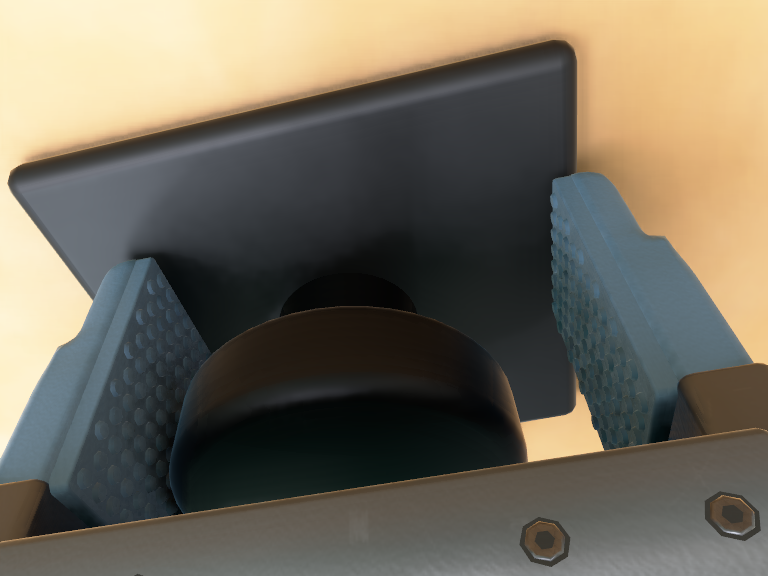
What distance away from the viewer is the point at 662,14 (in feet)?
0.350

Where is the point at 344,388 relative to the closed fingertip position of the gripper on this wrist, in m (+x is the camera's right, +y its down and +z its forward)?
(-0.002, 0.015, -0.042)

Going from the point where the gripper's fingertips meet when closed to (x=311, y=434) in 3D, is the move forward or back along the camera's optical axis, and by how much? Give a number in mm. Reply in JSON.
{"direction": "back", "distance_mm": 36}

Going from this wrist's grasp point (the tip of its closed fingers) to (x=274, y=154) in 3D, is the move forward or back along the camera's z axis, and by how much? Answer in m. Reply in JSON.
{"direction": "back", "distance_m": 0.019}

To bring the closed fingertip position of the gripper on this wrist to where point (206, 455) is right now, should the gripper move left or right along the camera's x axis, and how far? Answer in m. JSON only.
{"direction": "left", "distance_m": 0.025}

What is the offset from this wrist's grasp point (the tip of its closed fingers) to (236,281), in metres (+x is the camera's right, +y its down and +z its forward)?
(-0.029, -0.001, 0.001)

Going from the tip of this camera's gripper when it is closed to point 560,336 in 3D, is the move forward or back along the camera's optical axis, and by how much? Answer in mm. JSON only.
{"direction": "forward", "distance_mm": 19}

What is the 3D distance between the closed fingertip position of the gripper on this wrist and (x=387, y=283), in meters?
0.005

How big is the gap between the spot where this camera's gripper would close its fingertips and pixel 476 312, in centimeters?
2.9

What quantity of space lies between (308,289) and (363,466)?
4.4 centimetres

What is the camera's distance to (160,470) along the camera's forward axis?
10.9 cm

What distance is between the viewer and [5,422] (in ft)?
0.569

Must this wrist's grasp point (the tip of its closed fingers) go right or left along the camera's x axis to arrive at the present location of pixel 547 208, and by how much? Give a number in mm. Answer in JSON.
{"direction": "right", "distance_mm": 38}

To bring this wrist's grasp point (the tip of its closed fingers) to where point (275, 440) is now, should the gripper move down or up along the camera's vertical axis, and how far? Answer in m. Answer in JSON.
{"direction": "down", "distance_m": 0.025}

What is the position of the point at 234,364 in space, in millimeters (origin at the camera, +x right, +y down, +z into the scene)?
(-24, 13, 98)

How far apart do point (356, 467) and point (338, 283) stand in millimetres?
43

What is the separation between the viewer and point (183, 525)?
68mm

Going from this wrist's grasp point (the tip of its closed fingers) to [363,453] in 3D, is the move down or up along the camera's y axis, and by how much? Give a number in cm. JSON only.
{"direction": "down", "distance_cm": 2.8}

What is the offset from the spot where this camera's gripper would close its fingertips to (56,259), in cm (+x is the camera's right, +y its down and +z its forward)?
(-7.0, -0.6, 0.4)

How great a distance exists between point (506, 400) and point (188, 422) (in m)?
0.054
